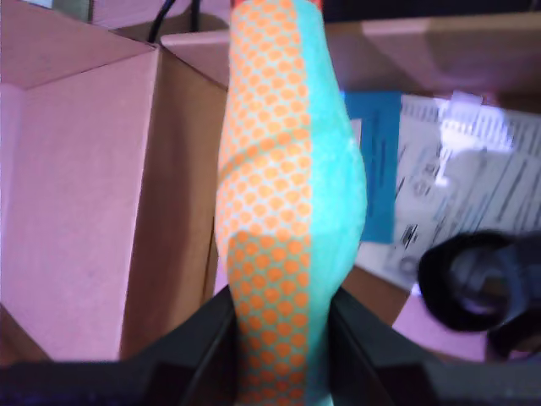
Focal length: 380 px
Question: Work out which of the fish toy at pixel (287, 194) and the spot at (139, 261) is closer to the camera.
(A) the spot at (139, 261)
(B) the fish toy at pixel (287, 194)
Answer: B

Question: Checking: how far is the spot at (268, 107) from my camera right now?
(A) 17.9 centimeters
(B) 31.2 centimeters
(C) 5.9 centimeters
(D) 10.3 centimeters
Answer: D

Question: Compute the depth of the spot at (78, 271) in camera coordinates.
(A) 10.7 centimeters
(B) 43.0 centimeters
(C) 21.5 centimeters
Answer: C

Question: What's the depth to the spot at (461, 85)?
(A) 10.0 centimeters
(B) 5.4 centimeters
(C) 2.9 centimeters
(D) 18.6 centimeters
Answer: D

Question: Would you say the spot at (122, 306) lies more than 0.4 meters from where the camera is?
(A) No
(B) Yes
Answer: A

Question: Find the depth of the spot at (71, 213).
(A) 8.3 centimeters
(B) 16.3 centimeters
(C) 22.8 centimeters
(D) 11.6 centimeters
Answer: C

